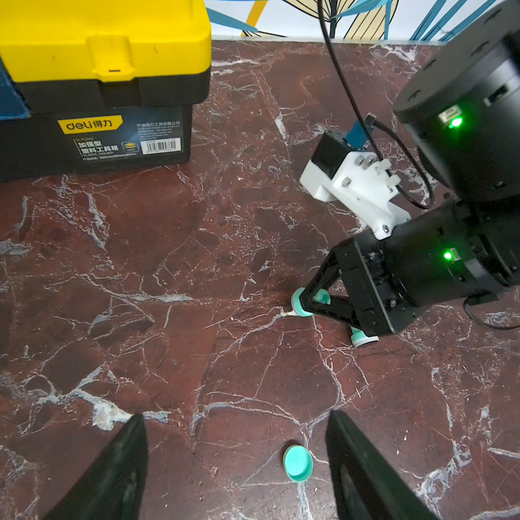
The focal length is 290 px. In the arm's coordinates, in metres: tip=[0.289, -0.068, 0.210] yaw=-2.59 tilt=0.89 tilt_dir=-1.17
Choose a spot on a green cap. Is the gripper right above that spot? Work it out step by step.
Green cap: at (297, 461)
Where the gripper would land: (198, 403)
Error right in the picture ≈ 0.092 m
Error up in the picture ≈ -0.046 m
Picture right, in the arm's axes = (cos(yaw), sin(yaw)) = (cos(-2.59), sin(-2.59)) = (-0.852, -0.524)
Picture up, in the arm's axes = (-sin(yaw), cos(yaw)) = (0.524, -0.852)
Move = error right · picture right + error up · picture up = 0.092 · (-0.852, -0.524) + (-0.046) · (0.524, -0.852) = (-0.102, -0.009) m
New position = tip + move = (0.289, -0.068) + (-0.102, -0.009) = (0.187, -0.077) m
Distance to move = √((-0.102)² + (-0.009)²) = 0.102 m
Lined up (within 0.02 m)? 0.102 ≥ 0.02, so no
